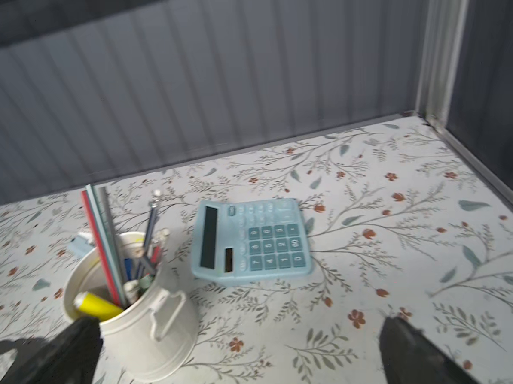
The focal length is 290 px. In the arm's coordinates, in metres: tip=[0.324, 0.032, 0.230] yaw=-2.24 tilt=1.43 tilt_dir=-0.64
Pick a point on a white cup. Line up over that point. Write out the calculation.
White cup: pixel (151, 344)
Where the gripper would land: below the image
Offset right in the image ≈ -0.120 m
Offset up in the image ≈ 0.085 m
Image right, in the arm's axes = (cos(yaw), sin(yaw)) = (cos(-2.24), sin(-2.24)) = (-0.620, -0.784)
Image up, in the arm's axes = (-sin(yaw), cos(yaw)) = (0.784, -0.620)
Move = offset right × image right + offset up × image up = -0.120 × (-0.620, -0.784) + 0.085 × (0.784, -0.620) = (0.141, 0.041) m
New position = tip + move = (0.324, 0.032) + (0.141, 0.041) = (0.465, 0.073) m
Distance to move = √(0.141² + 0.041²) = 0.147 m
Lined up to begin with (within 0.02 m)? 0.147 ≥ 0.02, so no
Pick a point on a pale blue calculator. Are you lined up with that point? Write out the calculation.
Pale blue calculator: pixel (254, 243)
Where the gripper would land: below the image
Offset right in the image ≈ -0.023 m
Offset up in the image ≈ 0.203 m
Image right, in the arm's axes = (cos(yaw), sin(yaw)) = (cos(-2.24), sin(-2.24)) = (-0.620, -0.784)
Image up, in the arm's axes = (-sin(yaw), cos(yaw)) = (0.784, -0.620)
Move = offset right × image right + offset up × image up = -0.023 × (-0.620, -0.784) + 0.203 × (0.784, -0.620) = (0.173, -0.108) m
New position = tip + move = (0.324, 0.032) + (0.173, -0.108) = (0.497, -0.076) m
Distance to move = √(0.173² + (-0.108)²) = 0.204 m
Lined up (within 0.02 m)? 0.204 ≥ 0.02, so no
